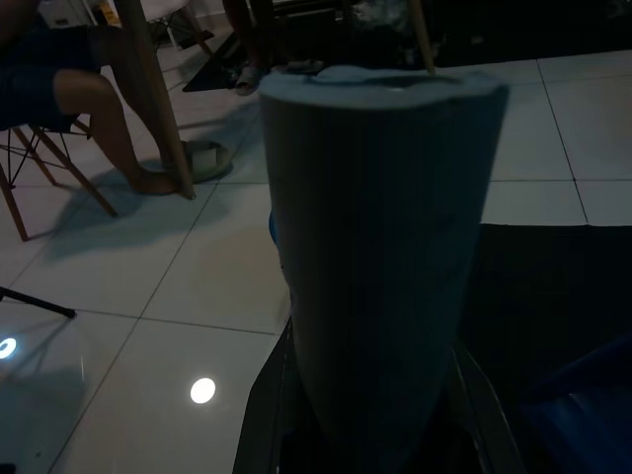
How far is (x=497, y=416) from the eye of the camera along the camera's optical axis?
66 millimetres

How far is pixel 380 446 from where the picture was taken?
67 mm

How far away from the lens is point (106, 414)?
87.4 cm

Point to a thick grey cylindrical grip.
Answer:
(380, 248)

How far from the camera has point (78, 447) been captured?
32.96 inches

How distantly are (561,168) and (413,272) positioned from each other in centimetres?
121.5

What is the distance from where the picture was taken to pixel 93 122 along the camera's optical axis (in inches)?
45.01

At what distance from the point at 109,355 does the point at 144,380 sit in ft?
0.442

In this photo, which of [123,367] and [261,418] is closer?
[261,418]

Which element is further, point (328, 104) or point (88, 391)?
point (88, 391)

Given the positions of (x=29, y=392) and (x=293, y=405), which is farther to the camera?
(x=29, y=392)

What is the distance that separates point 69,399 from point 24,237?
2.441ft

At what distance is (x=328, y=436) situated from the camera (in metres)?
0.067

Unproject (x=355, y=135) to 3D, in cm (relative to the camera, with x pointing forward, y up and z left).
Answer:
(5.6, 1.4, -0.5)

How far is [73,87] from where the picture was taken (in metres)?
1.056

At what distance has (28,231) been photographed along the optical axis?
141.8 centimetres

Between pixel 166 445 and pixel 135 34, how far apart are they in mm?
1035

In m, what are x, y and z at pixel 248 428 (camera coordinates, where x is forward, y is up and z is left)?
(0.065, -0.031, 0.012)
